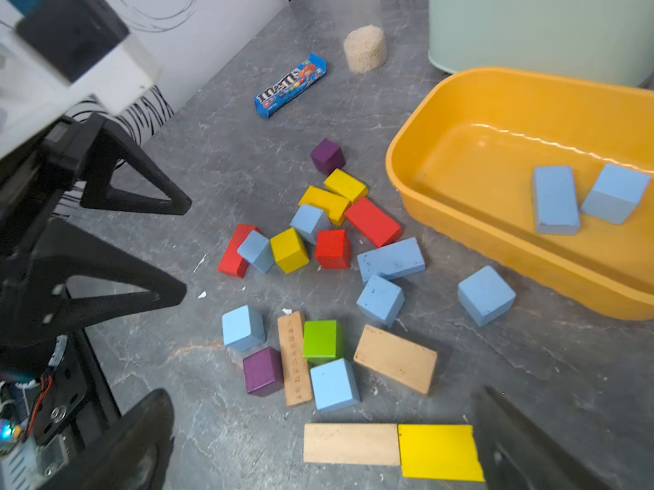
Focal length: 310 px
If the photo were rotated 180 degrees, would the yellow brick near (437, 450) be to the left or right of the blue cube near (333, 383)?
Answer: left
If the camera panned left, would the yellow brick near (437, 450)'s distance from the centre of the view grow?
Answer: yes
